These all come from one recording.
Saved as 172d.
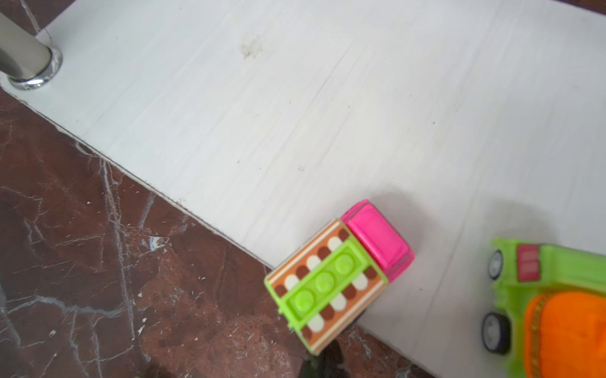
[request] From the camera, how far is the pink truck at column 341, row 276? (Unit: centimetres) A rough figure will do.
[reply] approximately 8 cm
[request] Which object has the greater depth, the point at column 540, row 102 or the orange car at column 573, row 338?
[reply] the point at column 540, row 102
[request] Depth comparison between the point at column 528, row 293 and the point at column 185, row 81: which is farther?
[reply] the point at column 185, row 81
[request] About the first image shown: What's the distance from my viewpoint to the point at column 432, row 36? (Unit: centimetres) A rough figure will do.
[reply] approximately 15 cm
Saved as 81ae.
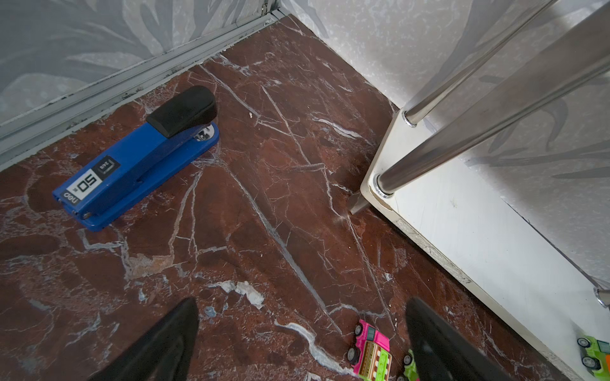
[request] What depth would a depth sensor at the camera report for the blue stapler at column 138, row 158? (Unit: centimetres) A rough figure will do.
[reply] approximately 18 cm
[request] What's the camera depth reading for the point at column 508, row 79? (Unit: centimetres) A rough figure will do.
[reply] approximately 15 cm
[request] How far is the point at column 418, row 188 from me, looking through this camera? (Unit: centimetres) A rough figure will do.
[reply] approximately 29 cm
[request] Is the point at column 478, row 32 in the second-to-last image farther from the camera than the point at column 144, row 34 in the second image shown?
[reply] no
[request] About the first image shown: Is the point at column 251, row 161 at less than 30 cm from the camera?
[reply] yes
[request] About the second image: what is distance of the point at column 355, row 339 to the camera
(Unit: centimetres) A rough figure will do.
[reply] approximately 24 cm
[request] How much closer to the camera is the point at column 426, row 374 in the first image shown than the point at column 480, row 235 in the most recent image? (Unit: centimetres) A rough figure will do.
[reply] 16 cm
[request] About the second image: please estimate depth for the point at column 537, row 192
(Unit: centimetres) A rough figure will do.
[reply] approximately 52 cm
